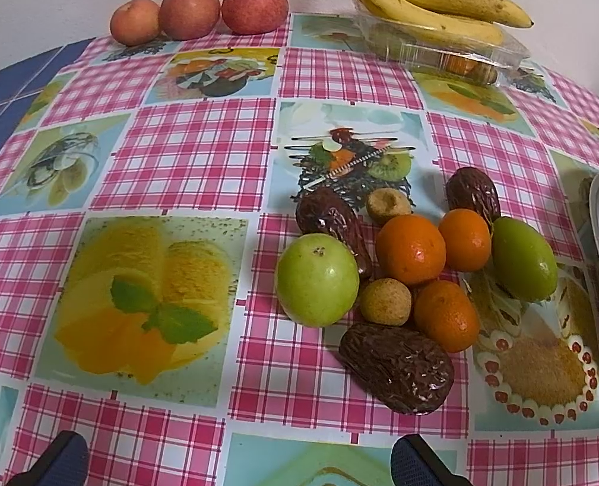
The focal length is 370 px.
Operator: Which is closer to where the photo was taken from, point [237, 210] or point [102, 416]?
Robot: Point [102, 416].
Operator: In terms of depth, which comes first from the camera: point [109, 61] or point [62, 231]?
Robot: Point [62, 231].
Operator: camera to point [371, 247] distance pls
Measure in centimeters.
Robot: 21.6 cm.
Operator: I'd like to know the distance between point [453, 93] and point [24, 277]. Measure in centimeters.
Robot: 39.9 cm.
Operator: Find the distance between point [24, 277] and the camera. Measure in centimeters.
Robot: 19.9 cm.
